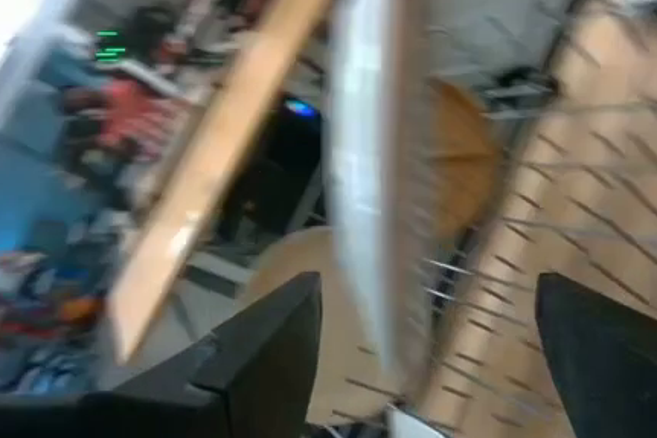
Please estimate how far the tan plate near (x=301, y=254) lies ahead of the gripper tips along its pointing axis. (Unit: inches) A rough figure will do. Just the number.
14
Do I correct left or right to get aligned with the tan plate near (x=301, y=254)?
left
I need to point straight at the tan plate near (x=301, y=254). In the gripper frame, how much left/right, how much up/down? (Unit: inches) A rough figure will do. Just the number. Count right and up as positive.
-4, -6
